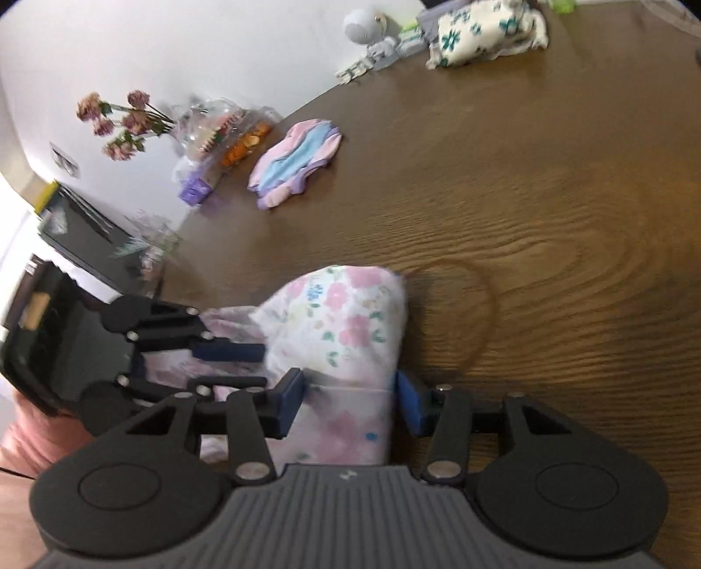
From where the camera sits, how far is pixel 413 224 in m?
0.234

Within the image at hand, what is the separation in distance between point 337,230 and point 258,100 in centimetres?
77.2

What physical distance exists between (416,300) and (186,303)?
0.455 meters

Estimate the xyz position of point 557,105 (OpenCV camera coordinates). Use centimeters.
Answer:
(16.7, -15.8, 19.1)

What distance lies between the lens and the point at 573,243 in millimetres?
144

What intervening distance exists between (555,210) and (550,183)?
0.94 inches

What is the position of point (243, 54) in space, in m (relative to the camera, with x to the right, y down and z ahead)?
(-0.295, -0.649, 0.649)

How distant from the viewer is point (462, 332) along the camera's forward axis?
16.7cm

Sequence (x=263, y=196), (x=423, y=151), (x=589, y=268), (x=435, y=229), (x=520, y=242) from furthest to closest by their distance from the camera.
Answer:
(x=263, y=196) → (x=423, y=151) → (x=435, y=229) → (x=520, y=242) → (x=589, y=268)

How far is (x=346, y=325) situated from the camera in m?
0.145

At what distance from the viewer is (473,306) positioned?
16.9cm

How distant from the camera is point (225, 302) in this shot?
38.8 cm

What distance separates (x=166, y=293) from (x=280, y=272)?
19.76 inches

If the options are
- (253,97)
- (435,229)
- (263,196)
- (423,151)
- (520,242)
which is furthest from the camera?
(253,97)

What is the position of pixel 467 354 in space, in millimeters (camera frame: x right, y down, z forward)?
(59, 30, 158)

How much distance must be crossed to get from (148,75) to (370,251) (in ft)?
3.856

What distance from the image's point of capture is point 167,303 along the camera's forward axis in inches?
9.55

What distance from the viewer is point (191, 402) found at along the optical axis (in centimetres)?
8.1

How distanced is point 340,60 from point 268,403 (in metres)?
0.773

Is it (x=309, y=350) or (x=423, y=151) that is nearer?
(x=309, y=350)

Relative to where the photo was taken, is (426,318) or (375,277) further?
(426,318)

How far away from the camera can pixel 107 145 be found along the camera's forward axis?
86.6 centimetres

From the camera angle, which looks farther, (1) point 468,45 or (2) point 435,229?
(1) point 468,45
